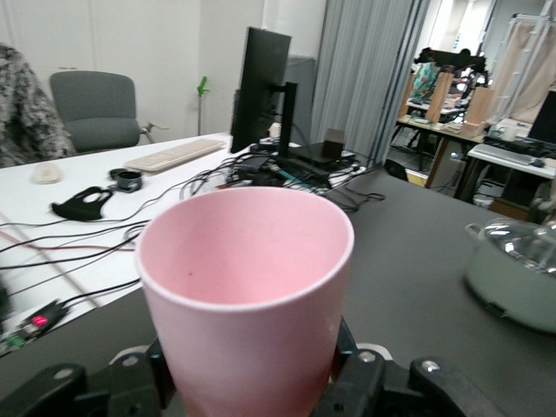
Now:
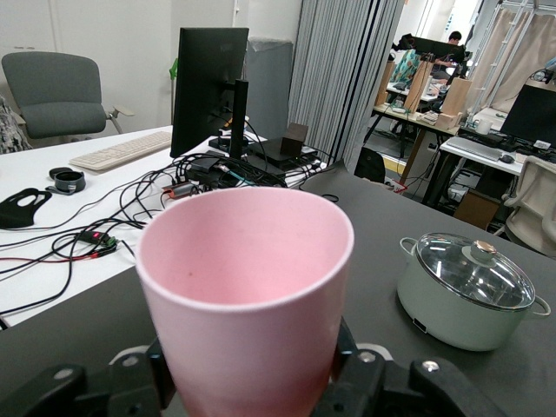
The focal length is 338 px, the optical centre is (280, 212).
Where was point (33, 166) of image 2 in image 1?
[91, 169]
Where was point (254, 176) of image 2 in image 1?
[302, 176]
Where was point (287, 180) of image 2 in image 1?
[331, 180]
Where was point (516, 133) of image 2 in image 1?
[545, 137]
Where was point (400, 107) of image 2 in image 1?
[422, 118]
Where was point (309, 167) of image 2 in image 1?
[351, 169]
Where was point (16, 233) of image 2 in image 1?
[89, 224]
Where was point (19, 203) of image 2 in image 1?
[85, 200]
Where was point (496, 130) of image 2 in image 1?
[522, 137]
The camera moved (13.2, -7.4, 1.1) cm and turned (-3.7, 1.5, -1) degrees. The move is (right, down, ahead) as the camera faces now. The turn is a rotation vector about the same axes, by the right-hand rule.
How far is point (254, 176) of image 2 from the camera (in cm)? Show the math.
Same point in image 1: (302, 176)
Lens distortion: small
Without the rotation = (302, 176) rotated by (3.7, -1.5, 1) degrees = (294, 154)
Shift in x = 294 − 254 = 40 px
Pixels from centre = 294 − 280 = 14 px
Depth = (focal length × move right − pixels from centre × move ahead) ÷ shift = (338 × 13.2 − 14 × 1.1) ÷ 40 = (4461.6 − 15.4) ÷ 40 = 4446.2 ÷ 40 = 111.2 cm
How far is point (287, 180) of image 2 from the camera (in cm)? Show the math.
Same point in image 1: (331, 180)
Lens distortion: small
Without the rotation = (331, 180) rotated by (3.7, -1.5, 1) degrees = (323, 159)
Shift in x = 323 − 287 = 36 px
Pixels from centre = 323 − 280 = 43 px
Depth = (focal length × move right − pixels from centre × move ahead) ÷ shift = (338 × 13.2 − 43 × 1.1) ÷ 36 = (4461.6 − 47.3) ÷ 36 = 4414.3 ÷ 36 = 122.6 cm
